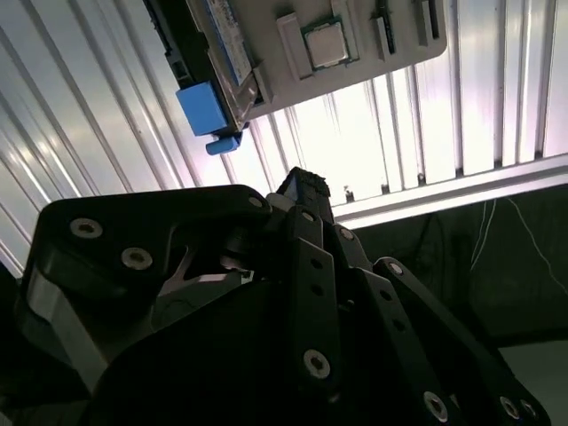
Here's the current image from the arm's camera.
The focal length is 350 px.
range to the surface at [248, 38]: 31 cm
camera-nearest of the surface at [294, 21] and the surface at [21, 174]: the surface at [294, 21]
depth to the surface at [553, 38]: 31 cm
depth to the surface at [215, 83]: 19 cm
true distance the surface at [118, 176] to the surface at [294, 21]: 25 cm
